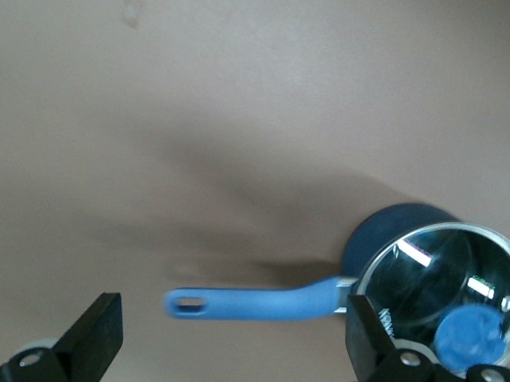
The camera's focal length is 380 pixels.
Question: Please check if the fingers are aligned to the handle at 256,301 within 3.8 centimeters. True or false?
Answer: false

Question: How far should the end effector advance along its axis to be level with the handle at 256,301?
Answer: 173 millimeters

